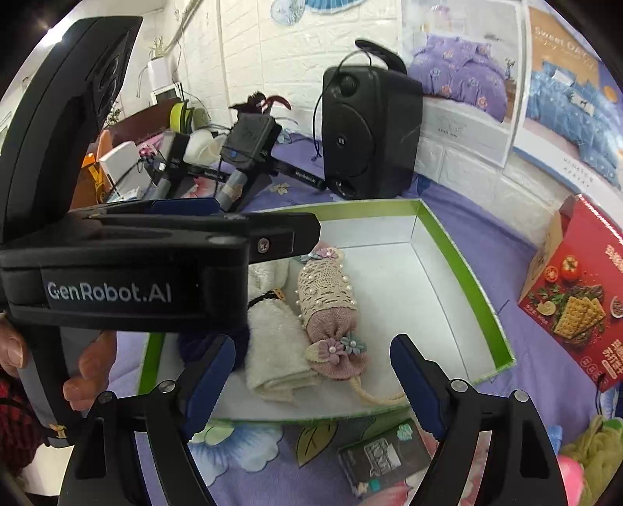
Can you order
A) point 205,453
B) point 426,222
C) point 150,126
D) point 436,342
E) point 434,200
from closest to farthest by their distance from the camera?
point 205,453 < point 436,342 < point 426,222 < point 434,200 < point 150,126

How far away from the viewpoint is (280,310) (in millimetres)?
214

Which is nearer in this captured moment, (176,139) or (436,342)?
(436,342)

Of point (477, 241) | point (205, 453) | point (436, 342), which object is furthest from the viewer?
point (477, 241)

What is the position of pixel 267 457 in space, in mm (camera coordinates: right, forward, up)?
(-35, 139, -141)

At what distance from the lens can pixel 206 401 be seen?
71 millimetres

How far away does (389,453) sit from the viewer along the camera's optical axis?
0.409 ft

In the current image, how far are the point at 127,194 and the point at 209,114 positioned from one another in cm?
83.2

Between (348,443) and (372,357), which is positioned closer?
(348,443)

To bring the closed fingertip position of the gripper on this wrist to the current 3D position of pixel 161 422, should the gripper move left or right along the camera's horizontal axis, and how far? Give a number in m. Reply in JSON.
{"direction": "left", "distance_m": 0.046}

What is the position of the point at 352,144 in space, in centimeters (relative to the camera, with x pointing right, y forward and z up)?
(5.9, 31.3, 18.7)

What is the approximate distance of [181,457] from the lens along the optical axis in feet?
0.132

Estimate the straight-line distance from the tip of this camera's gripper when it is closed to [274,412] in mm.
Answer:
85

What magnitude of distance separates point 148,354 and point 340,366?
0.161 meters

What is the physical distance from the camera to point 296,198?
404 millimetres

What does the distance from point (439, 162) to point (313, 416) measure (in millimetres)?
421

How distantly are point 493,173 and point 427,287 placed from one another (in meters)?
0.256

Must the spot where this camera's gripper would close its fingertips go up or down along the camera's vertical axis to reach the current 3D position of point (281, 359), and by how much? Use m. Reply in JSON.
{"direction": "down", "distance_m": 0.034}

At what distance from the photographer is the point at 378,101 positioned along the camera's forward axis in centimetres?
25.4

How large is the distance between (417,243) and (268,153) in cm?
25.8

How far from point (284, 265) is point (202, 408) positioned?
7.65 inches

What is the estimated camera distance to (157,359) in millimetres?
170

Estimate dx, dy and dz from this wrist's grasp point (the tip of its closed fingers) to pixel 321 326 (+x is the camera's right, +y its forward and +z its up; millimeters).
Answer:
(6, 59, -7)

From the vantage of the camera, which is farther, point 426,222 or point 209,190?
point 209,190

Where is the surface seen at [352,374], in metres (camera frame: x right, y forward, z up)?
(0.030, 0.173, -0.080)

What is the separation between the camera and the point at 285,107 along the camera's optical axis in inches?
22.08

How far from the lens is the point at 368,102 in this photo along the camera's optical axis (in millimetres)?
255
